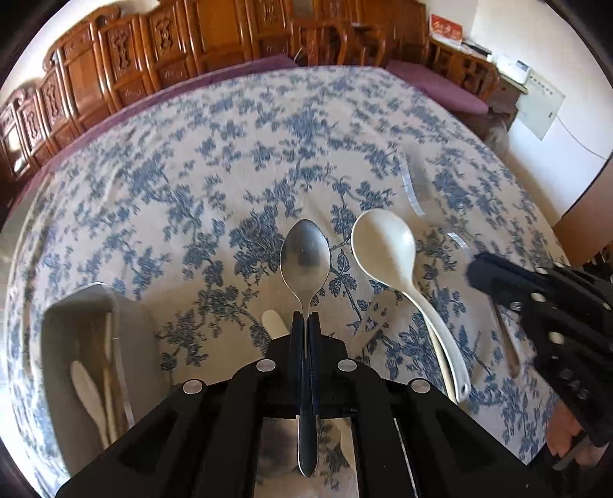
What's the range from the camera to the spot at pixel (274,298)? Round it. Use a full sentence.

Relative to the camera, the spot at pixel (274,298) sits at a depth of 18 centimetres.

does the flowered tablecloth at (237,126) sit further than 10 centimetres away from the lens
Answer yes or no. Write "None" for anything that's not in the picture.

Yes

Find a metal spoon and give the pixel. Write "None" for anything that's not in the picture.

(305,253)

Given the spot at pixel (401,82) and the spot at pixel (166,142), return the one farther from the camera. Use a full sentence.

For the spot at pixel (401,82) versus the spot at pixel (166,142), the deeper object is the spot at pixel (401,82).

Give a pixel on a white spoon, and its distance along the optical axis in cm. Write "None" for anything that's not in the picture.

(386,248), 18 centimetres

